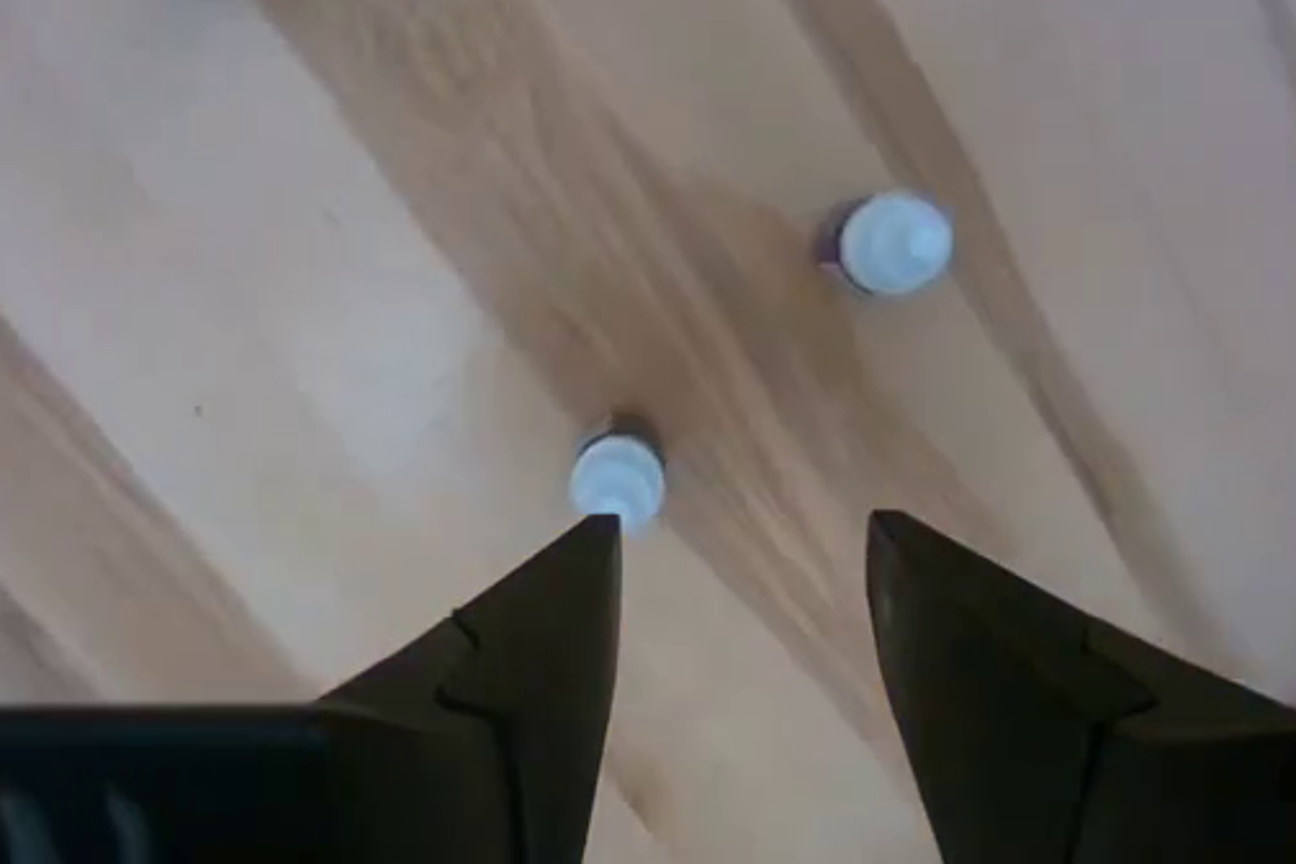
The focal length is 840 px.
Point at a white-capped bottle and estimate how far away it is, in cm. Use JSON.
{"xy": [615, 477], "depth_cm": 15.6}
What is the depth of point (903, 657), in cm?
9.3
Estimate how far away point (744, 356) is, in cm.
18.5
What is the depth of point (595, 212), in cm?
17.9
